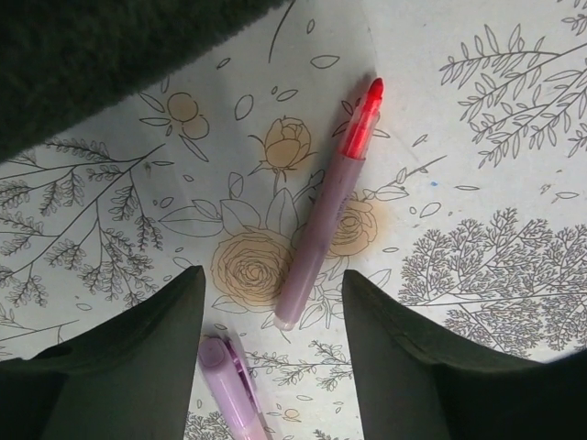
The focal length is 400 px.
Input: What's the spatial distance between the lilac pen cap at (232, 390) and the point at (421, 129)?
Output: about 132 mm
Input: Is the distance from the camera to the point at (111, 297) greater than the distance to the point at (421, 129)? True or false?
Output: true
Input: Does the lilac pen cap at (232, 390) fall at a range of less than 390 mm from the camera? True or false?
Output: true
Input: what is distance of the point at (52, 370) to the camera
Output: about 48 mm
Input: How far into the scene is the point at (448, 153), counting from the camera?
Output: about 140 mm
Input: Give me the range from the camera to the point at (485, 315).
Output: about 174 mm
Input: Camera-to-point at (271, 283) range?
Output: about 169 mm
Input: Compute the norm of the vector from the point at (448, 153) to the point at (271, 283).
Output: about 86 mm
